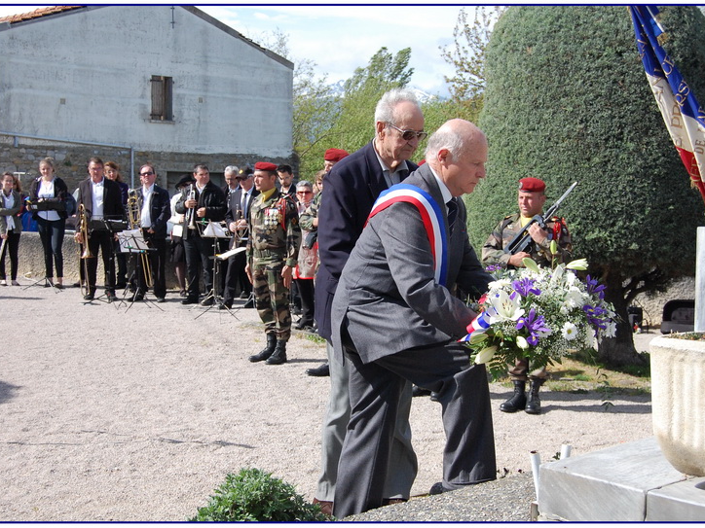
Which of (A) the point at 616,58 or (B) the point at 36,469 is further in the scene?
(A) the point at 616,58

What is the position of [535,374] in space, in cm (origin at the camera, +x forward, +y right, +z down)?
(759, 157, 95)

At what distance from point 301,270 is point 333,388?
5.85 metres

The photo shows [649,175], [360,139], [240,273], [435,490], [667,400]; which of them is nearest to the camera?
[667,400]

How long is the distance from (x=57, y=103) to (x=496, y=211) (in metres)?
22.7

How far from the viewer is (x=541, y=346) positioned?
3.76 metres

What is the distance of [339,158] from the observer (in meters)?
9.57

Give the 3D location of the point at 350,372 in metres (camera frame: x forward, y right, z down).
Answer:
(4.37, -0.01, 0.54)

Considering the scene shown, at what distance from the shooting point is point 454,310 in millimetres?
3802

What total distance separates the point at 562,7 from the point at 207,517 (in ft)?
22.3

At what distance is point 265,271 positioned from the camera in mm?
9455

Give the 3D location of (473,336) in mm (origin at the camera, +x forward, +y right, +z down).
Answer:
(3745, 513, 309)

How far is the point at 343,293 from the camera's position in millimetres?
4250

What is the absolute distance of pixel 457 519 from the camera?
3806 mm

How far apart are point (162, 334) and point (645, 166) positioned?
623cm

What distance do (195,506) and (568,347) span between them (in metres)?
2.39

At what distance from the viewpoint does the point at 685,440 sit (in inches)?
131

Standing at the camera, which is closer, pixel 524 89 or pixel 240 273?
pixel 524 89

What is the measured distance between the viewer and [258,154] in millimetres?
32633

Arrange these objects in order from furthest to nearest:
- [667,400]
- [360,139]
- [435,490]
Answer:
[360,139] > [435,490] > [667,400]

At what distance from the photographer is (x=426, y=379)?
4.12 m

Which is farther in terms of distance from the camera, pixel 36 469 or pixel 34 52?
pixel 34 52

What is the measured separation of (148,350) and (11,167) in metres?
19.9
